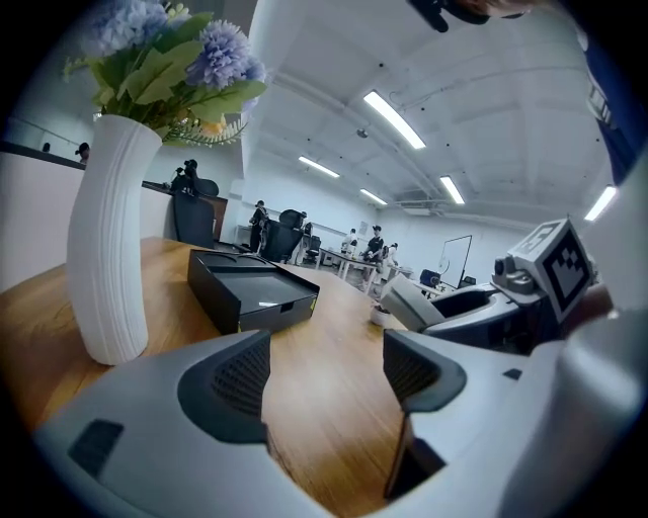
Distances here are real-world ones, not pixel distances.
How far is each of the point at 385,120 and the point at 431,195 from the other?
305.1 centimetres

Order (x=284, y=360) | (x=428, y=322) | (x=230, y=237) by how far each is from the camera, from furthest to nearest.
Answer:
(x=230, y=237)
(x=284, y=360)
(x=428, y=322)

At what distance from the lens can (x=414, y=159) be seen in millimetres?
3160

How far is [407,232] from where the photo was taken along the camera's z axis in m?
5.273

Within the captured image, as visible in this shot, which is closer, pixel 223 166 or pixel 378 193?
pixel 223 166

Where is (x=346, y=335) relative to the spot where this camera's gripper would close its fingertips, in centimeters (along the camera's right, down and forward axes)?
(3.9, 12.1, 20.8)

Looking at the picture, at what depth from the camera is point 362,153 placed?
11.696ft

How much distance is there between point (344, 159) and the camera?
4.067 meters

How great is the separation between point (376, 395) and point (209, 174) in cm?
552.9

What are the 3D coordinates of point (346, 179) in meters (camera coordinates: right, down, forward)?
(0.772, -2.870, 5.211)

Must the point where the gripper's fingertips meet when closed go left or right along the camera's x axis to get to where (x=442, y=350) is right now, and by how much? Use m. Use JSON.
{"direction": "right", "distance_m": 0.038}

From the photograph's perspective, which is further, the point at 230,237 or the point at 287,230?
the point at 230,237

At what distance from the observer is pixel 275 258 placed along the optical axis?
1518 mm

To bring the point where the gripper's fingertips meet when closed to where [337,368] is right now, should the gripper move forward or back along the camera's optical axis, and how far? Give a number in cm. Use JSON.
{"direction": "forward", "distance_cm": 10.2}

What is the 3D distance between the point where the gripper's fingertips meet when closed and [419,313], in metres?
0.087

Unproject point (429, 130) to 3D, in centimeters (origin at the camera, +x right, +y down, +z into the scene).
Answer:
(207.4, -255.5, 215.3)

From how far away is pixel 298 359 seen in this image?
0.686ft

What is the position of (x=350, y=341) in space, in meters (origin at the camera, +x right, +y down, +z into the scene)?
(0.053, 0.178, 0.298)

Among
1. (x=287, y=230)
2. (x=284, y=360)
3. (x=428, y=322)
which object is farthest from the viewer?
(x=287, y=230)

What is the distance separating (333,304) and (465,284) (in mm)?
4607

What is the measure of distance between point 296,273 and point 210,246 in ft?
2.668

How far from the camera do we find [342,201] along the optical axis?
18.637ft

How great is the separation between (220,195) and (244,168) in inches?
48.13

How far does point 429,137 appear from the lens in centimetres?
232.8

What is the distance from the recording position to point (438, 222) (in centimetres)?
447.9

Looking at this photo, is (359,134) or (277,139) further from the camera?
(277,139)

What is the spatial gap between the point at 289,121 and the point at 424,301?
441.6 centimetres
